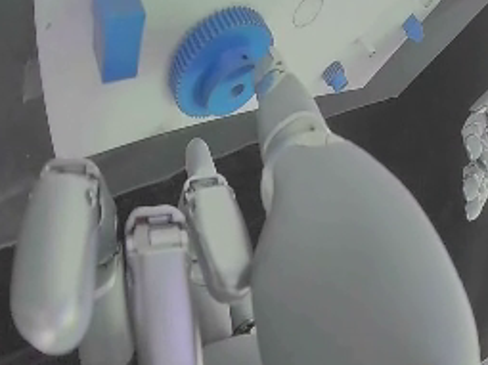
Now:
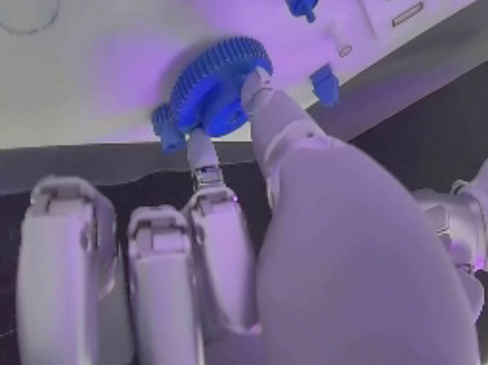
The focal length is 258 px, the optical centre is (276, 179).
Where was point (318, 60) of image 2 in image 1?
[405, 14]
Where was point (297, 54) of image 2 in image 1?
[393, 13]
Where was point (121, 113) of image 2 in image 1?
[309, 74]
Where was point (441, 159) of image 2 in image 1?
out of view
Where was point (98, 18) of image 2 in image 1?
[328, 13]
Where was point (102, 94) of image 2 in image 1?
[307, 61]
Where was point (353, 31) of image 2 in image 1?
out of view
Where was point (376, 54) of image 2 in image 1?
out of view
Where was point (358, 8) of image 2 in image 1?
out of view
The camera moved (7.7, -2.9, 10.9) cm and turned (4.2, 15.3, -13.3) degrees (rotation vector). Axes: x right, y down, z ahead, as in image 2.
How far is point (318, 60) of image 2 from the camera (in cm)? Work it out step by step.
In image 1: (405, 14)
Lens distortion: too large to triangulate
Estimated depth ≈ 19.1 cm
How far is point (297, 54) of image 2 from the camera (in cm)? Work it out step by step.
In image 1: (393, 13)
Lens distortion: too large to triangulate
Estimated depth ≈ 17.1 cm
